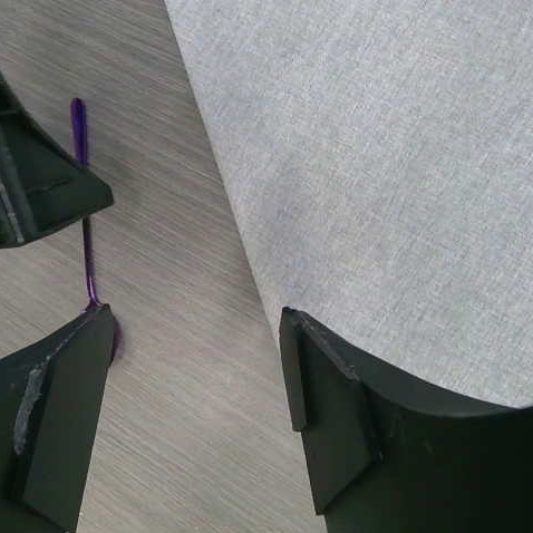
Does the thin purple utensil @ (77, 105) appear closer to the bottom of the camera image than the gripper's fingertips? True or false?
false

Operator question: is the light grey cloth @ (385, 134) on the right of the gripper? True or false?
true

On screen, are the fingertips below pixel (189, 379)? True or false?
false

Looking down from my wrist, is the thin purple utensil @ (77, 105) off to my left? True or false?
true

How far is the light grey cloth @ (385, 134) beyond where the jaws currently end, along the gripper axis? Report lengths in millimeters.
161 millimeters

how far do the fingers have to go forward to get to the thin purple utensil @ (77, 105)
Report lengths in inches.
9 inches

